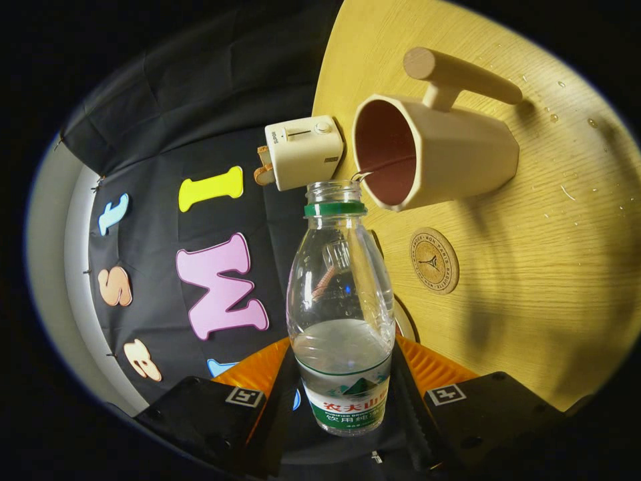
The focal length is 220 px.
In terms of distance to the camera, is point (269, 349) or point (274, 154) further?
point (274, 154)

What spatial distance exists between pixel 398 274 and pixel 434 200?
27.0cm

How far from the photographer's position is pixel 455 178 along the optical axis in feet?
0.34

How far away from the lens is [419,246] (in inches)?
10.89

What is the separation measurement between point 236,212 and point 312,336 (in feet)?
2.26

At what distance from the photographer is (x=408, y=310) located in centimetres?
36.1

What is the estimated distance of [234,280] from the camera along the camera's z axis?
63.4 cm

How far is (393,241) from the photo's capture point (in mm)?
349

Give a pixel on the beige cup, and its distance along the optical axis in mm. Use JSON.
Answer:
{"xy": [442, 157], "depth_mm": 90}

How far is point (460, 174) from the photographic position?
0.10m

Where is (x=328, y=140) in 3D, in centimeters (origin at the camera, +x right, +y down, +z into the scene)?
(0.9, -22.8, 39.5)

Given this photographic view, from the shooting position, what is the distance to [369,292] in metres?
0.10

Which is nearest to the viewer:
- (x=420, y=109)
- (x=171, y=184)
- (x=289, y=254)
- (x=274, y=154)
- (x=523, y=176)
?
(x=420, y=109)

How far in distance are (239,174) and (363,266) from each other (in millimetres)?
795

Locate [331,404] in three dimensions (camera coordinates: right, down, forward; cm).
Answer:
(0.2, 11.0, 9.4)

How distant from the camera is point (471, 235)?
0.599ft

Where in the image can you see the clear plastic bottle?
[340, 314]

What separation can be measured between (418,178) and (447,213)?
5.70 inches
